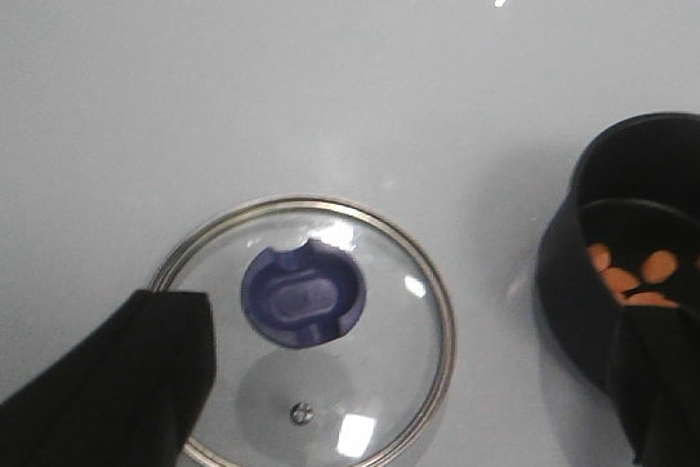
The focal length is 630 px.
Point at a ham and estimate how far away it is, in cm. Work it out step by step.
Position in the image: (651, 278)
Edges: (645, 278), (672, 254)
Apparent span = sqrt((672 - 645)**2 + (278 - 254)**2) = 36 px
Real span ~ 2.5 cm
Depth = focal length * real span / apparent span = 630 * 2.5 / 36 = 43.8 cm
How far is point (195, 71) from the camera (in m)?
0.457
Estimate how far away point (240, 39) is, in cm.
48.1
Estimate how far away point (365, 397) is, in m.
0.345
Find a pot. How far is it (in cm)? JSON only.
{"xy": [670, 250], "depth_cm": 42.3}
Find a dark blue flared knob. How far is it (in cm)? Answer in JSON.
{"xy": [307, 342], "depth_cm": 30.2}
